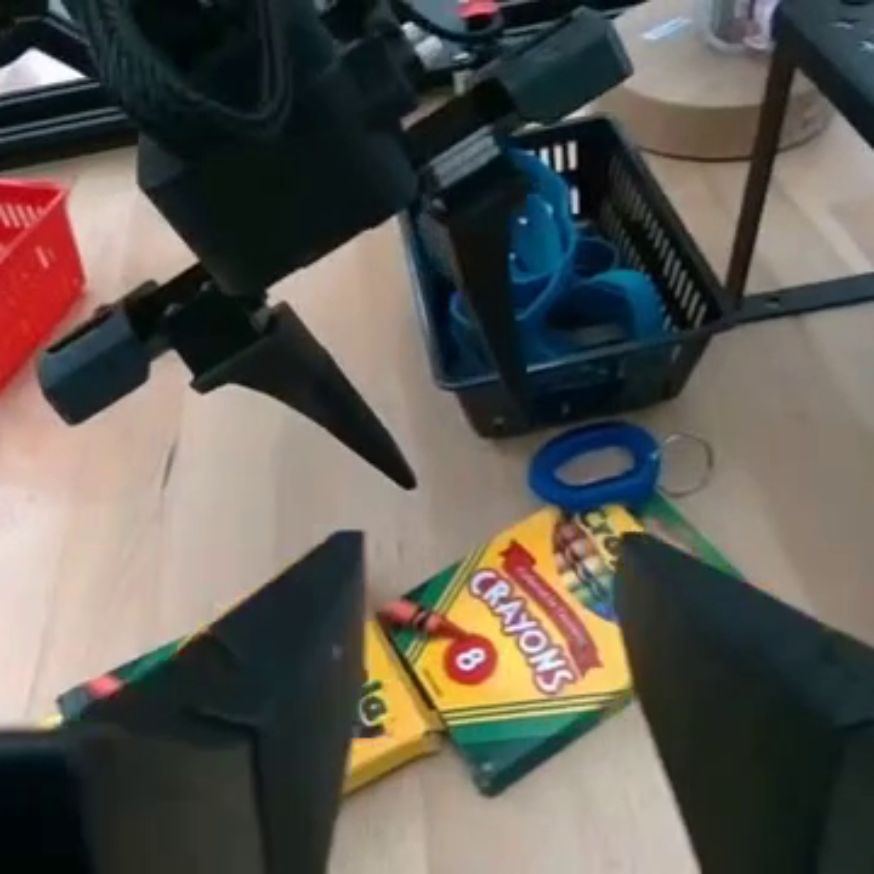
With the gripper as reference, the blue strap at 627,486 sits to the right.
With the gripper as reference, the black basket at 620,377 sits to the right.
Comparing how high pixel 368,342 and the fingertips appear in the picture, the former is higher.
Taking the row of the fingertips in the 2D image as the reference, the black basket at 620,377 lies above it.
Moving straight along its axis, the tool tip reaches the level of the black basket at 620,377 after 19.8 cm.
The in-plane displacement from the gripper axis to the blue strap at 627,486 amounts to 6.4 cm to the right and 6.6 cm down.
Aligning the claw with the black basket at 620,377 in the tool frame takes 6.4 cm to the right and 3.2 cm down.
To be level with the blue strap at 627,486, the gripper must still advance 17.1 cm.
